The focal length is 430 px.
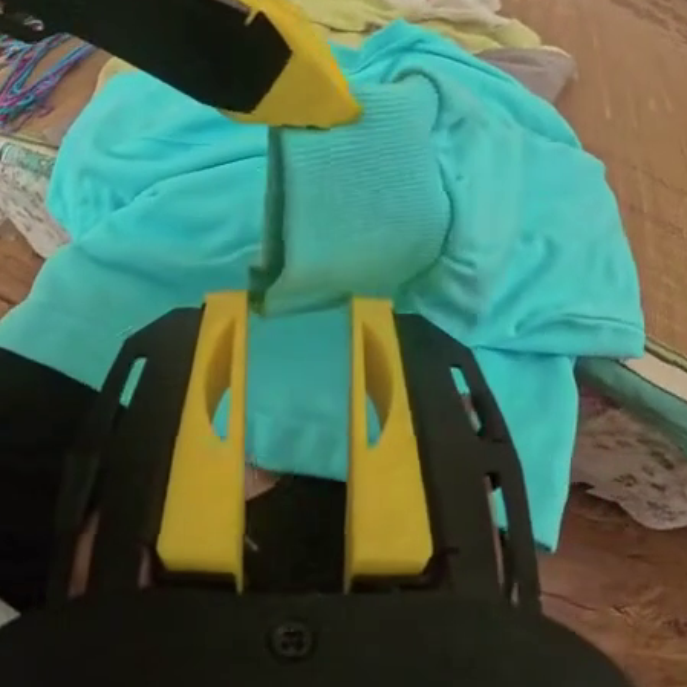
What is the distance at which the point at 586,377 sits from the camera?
41.0 cm

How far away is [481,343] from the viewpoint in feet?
1.065

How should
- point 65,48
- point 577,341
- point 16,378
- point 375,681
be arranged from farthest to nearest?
point 65,48 → point 577,341 → point 16,378 → point 375,681

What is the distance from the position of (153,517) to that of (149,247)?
1.118 ft

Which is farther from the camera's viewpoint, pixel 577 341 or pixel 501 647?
pixel 577 341

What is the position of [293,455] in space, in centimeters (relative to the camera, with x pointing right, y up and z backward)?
(-3.4, -7.7, -29.1)

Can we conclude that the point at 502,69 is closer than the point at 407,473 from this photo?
No

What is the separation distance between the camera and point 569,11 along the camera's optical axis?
2.724 ft

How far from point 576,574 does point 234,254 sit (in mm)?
1011

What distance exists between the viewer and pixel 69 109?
20.10 inches

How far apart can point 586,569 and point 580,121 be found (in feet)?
3.055

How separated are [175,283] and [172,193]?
97 millimetres

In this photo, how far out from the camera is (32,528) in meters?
0.202

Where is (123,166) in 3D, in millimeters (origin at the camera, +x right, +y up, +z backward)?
(-230, 185, -385)

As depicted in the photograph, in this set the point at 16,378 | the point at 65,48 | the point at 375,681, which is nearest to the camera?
the point at 375,681

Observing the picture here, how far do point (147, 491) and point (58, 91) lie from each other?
78.9 cm

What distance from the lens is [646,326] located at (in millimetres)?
404

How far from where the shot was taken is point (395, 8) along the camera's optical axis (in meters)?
0.605

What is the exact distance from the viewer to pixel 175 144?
0.398 meters

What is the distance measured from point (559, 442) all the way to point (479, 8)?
70.1 cm

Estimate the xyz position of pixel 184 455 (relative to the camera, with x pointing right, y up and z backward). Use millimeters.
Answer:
(-28, -21, -73)

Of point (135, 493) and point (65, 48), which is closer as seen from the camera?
point (135, 493)

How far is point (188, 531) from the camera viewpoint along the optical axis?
6.3cm
